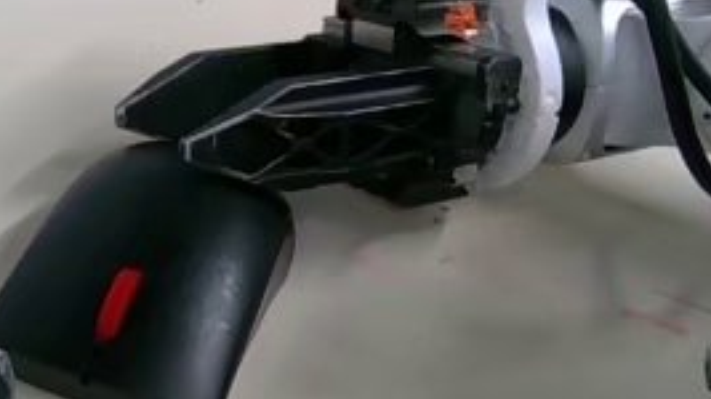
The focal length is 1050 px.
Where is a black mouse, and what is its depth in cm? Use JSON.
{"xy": [137, 296], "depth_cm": 24.0}
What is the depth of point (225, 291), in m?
0.249
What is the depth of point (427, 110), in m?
0.291
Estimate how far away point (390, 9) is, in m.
0.304
